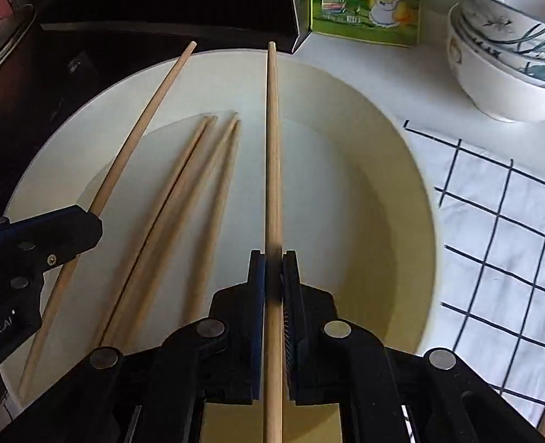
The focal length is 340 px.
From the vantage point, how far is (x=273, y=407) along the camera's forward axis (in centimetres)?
10.2

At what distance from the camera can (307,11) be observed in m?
0.32

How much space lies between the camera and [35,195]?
219 mm

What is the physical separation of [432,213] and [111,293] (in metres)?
0.21

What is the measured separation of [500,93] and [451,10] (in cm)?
9.0

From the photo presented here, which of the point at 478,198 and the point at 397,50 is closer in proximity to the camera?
the point at 478,198

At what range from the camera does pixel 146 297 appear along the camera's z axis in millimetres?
207

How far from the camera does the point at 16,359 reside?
0.504 feet

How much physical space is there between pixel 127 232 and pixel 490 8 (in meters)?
0.31

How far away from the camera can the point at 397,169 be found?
17.8 centimetres

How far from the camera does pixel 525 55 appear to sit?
6.42 inches

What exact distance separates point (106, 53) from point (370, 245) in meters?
0.47

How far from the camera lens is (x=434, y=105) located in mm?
273

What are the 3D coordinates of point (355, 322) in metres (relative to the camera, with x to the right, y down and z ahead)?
(0.047, 0.059, 0.184)

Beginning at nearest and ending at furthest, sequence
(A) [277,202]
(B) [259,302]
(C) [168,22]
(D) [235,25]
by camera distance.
1. (B) [259,302]
2. (A) [277,202]
3. (D) [235,25]
4. (C) [168,22]

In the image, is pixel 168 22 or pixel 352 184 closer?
pixel 352 184

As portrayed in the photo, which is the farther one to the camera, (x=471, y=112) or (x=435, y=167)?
(x=471, y=112)

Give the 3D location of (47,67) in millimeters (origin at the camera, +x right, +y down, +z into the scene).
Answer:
(-218, -141, 244)

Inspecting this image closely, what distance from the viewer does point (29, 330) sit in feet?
0.28

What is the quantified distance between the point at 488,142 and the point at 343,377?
0.27 meters

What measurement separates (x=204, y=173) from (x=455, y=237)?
187 mm

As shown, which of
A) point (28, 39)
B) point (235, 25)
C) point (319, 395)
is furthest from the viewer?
point (235, 25)

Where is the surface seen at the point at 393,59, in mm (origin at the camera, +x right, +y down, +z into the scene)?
(128, -167, 307)
